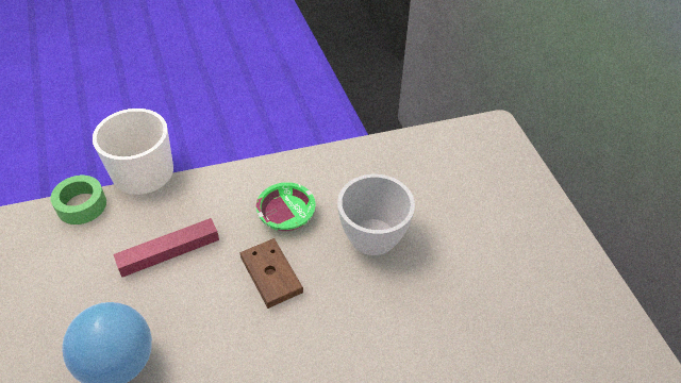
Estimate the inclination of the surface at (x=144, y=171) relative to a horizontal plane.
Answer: Roughly 86 degrees
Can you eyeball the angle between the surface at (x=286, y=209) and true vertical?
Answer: Roughly 90 degrees
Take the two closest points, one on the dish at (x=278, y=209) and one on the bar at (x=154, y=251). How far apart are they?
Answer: Roughly 4.2 cm
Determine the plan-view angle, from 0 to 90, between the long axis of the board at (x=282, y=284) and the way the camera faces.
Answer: Roughly 29 degrees
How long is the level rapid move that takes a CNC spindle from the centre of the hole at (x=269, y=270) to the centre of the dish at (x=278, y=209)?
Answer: Roughly 7.5 cm
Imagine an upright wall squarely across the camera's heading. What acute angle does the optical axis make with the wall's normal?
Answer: Roughly 49 degrees
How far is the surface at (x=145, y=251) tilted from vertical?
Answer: Roughly 88 degrees
